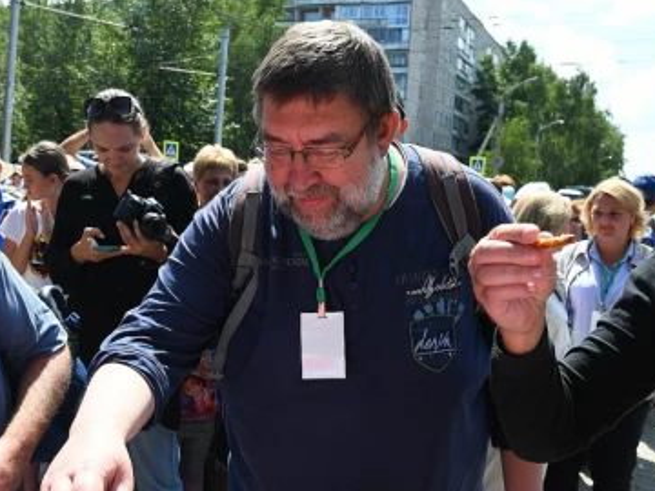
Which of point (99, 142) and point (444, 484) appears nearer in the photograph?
point (444, 484)

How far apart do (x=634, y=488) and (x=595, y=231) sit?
2.49 metres

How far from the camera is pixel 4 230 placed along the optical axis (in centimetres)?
500

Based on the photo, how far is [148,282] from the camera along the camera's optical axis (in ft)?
13.0

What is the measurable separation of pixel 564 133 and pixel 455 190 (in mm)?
73414

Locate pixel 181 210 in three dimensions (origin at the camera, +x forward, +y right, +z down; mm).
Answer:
(4112, -861, -209)

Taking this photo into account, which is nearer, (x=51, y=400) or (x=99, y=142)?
(x=51, y=400)

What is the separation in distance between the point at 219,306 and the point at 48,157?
356 centimetres

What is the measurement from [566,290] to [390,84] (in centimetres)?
351

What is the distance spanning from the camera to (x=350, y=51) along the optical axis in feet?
6.25

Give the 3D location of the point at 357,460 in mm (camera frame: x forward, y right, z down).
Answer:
(1898, 79, 577)

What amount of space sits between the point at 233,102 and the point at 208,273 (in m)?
39.3

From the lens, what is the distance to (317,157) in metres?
1.94

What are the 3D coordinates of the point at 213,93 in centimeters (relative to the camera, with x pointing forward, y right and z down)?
(3430, -556, -740)

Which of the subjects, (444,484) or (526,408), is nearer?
(526,408)

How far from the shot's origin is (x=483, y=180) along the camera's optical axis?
7.14 feet

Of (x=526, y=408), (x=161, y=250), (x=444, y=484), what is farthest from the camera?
(x=161, y=250)

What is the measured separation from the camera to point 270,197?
2.09 meters

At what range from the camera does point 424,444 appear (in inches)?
76.0

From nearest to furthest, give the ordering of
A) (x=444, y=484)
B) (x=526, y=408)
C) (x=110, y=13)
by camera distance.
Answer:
1. (x=526, y=408)
2. (x=444, y=484)
3. (x=110, y=13)

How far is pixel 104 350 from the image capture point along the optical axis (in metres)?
1.88

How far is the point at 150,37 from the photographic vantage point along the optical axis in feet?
110

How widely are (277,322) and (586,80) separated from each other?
264 ft
